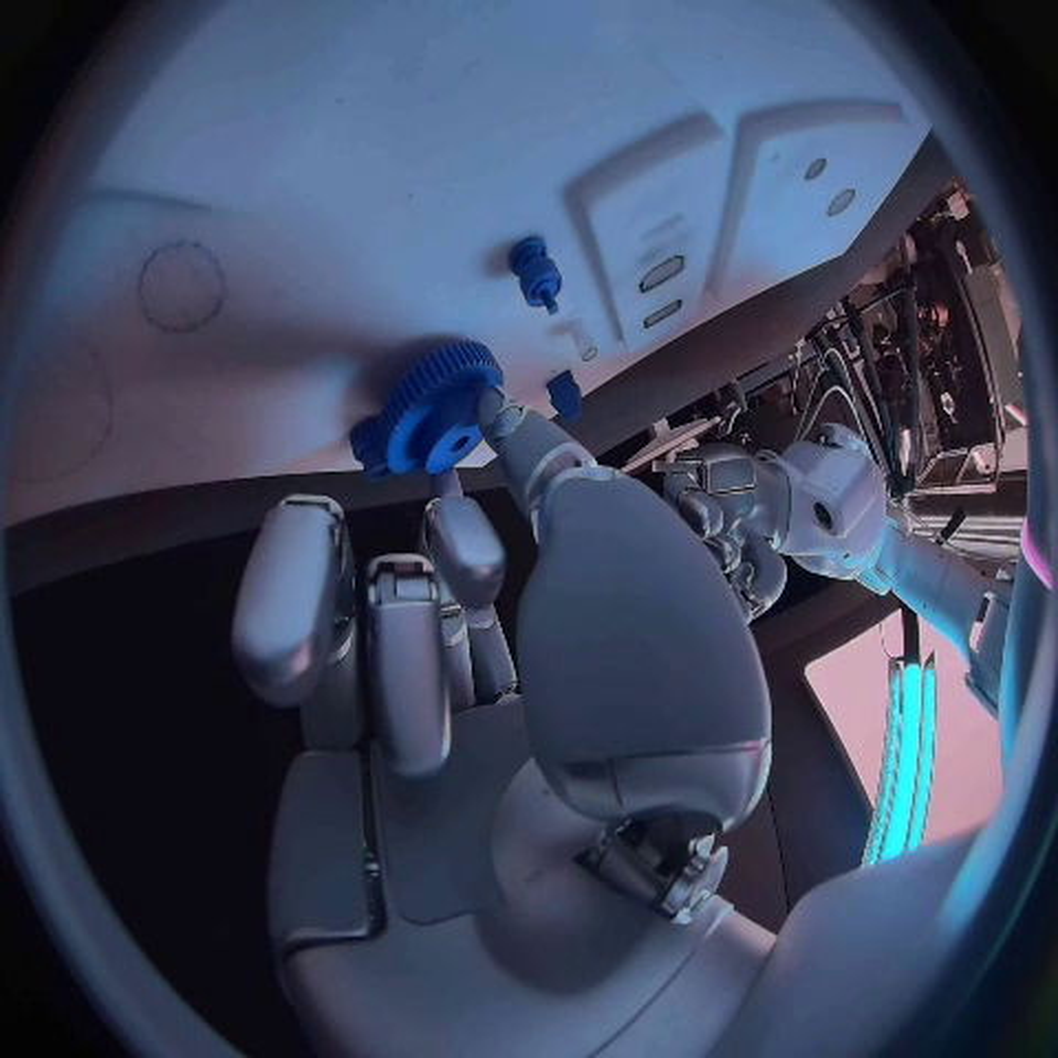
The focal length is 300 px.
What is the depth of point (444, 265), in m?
0.074
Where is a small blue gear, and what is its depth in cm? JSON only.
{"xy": [428, 419], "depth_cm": 11.1}
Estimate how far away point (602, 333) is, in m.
0.152
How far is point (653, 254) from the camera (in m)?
0.092
